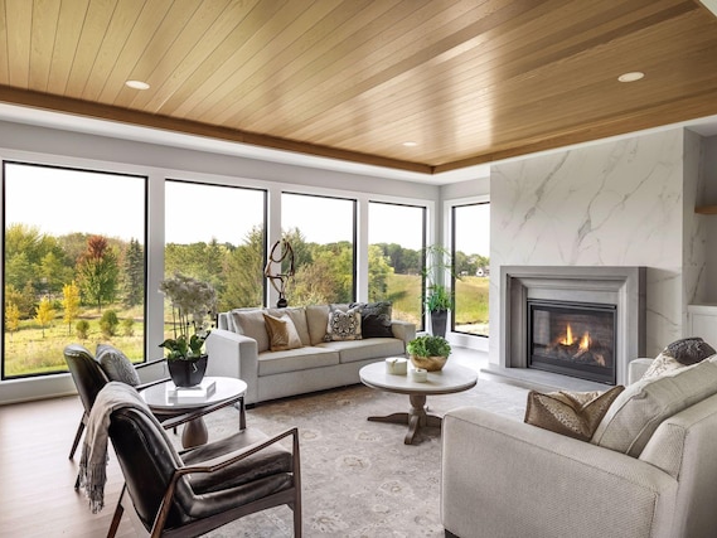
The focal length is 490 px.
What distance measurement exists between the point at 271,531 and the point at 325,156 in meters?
4.23

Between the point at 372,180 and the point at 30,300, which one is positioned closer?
the point at 30,300

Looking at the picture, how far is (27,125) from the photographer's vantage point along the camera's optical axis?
4.62 m

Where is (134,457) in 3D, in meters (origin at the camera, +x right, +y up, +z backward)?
(-0.79, -0.67, -1.77)

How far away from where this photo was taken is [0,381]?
14.9ft

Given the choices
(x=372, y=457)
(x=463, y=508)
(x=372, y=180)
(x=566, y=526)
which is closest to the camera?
(x=566, y=526)

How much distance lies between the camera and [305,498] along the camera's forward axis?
274cm

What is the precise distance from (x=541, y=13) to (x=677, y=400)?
1.97 metres

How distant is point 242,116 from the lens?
457cm

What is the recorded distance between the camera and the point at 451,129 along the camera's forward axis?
4849mm

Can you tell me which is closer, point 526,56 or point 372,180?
point 526,56

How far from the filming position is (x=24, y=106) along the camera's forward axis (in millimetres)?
4010

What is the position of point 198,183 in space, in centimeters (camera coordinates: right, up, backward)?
(-179, 96, -559)

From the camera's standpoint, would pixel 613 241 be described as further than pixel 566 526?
Yes

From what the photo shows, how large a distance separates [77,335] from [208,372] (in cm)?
130

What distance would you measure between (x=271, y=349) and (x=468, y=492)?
10.1 feet

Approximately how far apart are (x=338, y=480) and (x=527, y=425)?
4.51 feet

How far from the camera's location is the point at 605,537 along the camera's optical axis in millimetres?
1676

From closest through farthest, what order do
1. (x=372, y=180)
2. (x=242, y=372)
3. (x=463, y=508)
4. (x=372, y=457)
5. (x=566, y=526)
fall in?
(x=566, y=526) < (x=463, y=508) < (x=372, y=457) < (x=242, y=372) < (x=372, y=180)

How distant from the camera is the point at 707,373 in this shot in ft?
6.90

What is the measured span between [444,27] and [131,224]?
3876 mm

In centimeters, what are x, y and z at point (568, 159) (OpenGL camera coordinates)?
(227, 118, -523)

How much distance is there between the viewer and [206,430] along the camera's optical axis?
3.44 meters
